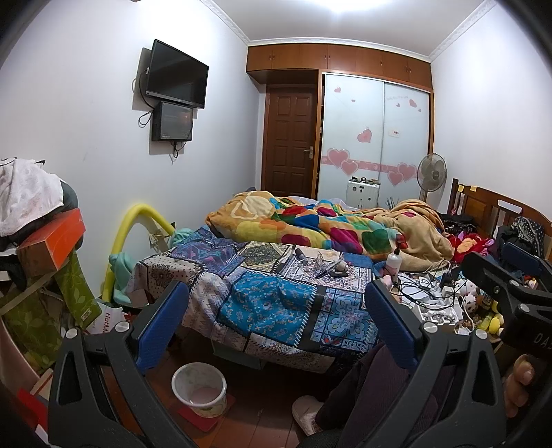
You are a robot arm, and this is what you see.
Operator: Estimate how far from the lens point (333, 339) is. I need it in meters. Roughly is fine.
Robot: 0.52 m.
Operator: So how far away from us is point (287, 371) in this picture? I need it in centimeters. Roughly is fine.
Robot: That's 75 cm.
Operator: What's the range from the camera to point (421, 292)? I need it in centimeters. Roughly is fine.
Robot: About 70 cm.
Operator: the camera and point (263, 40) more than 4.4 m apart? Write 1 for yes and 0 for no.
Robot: 0
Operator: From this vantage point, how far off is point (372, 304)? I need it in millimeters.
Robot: The depth is 100 mm.
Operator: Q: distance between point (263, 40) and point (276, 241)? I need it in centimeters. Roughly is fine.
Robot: About 282 cm.
